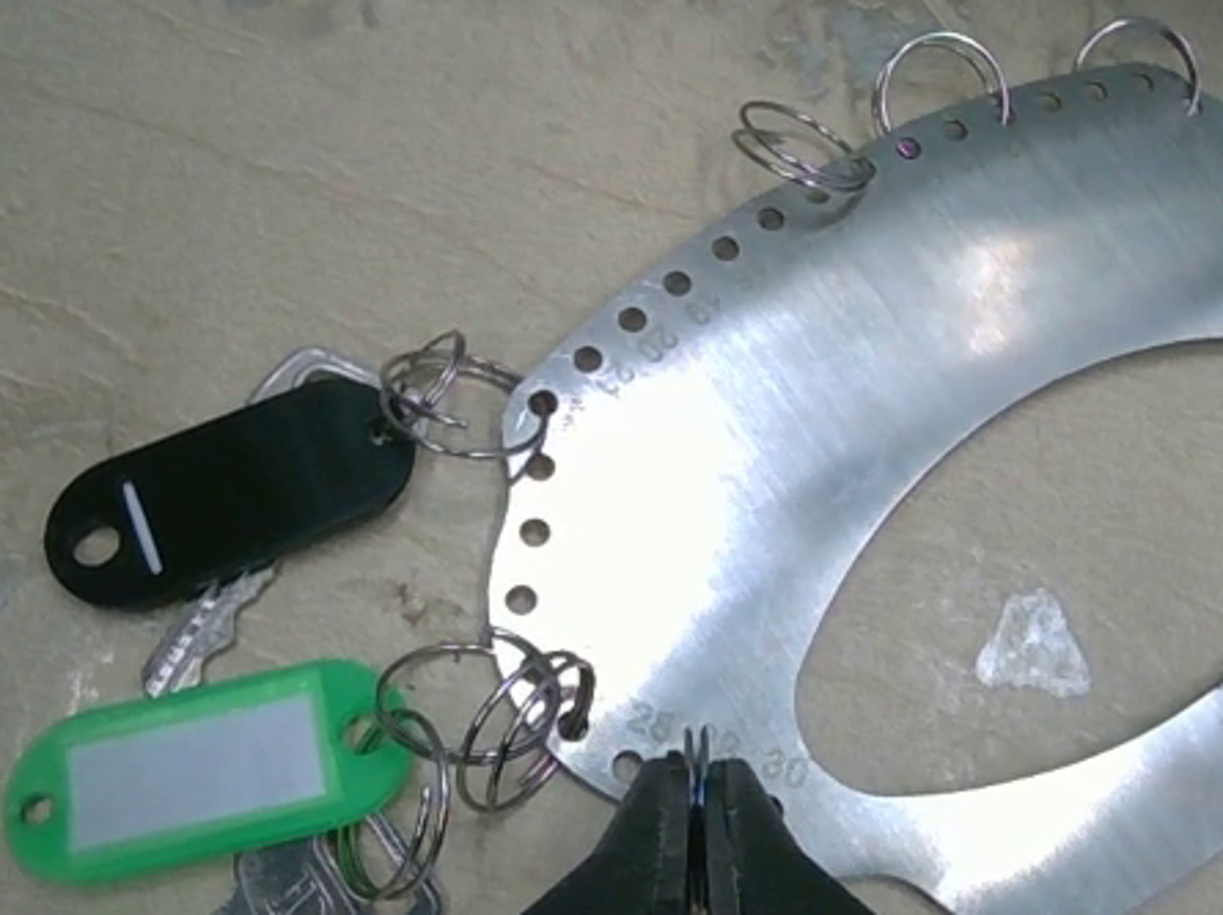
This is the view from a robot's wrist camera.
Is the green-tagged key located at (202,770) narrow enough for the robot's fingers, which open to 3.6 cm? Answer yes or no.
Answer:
Yes
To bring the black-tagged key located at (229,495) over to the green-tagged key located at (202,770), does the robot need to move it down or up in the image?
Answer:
Down
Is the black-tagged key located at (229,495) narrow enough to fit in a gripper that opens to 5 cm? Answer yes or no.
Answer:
Yes
